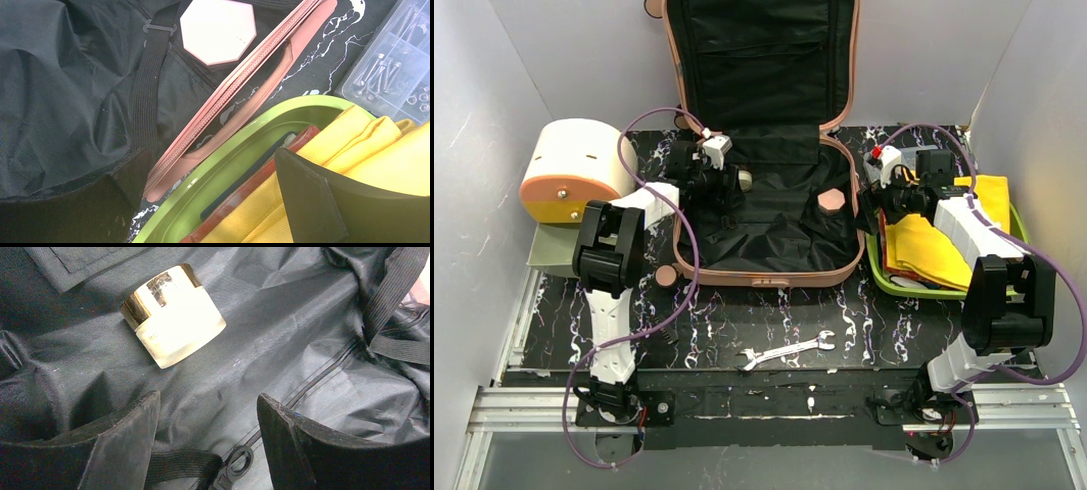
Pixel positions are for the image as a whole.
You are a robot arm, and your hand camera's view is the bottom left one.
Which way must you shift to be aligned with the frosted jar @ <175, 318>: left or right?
left
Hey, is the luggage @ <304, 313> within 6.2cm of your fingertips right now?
no
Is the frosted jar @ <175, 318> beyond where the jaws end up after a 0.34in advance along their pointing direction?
yes
